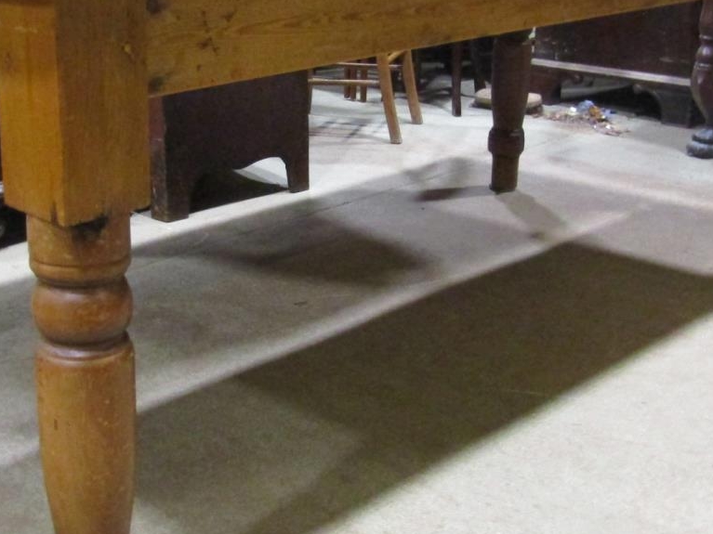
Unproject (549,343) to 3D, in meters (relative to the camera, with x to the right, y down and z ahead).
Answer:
(0.28, 0.11, 1.77)

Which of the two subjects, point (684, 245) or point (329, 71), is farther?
point (329, 71)

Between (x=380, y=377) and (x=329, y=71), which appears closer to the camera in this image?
(x=380, y=377)

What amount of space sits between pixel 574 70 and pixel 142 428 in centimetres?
214

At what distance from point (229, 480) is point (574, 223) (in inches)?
46.8

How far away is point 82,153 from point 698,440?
94 cm

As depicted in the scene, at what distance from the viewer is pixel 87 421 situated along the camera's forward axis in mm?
939

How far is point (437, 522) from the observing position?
1.29m

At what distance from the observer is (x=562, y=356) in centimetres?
173

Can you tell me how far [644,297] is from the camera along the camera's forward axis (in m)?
1.96

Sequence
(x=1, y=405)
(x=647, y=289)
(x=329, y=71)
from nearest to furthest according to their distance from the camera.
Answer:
(x=1, y=405) → (x=647, y=289) → (x=329, y=71)

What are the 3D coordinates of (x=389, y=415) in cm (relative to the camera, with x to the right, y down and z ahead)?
(4, 19, 153)

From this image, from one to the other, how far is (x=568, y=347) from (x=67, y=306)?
39.8 inches

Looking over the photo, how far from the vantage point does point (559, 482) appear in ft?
4.55

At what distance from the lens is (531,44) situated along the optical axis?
2582 millimetres

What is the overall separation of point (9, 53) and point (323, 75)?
3.04 meters

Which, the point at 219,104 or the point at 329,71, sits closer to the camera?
the point at 219,104

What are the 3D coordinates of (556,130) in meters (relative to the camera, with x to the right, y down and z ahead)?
(0.53, -0.36, 3.16)

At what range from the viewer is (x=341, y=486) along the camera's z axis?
4.45 ft

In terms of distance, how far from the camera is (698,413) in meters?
1.57

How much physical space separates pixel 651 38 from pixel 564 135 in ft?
1.14

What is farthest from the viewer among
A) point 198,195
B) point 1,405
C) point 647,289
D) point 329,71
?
point 329,71

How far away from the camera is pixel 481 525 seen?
129cm
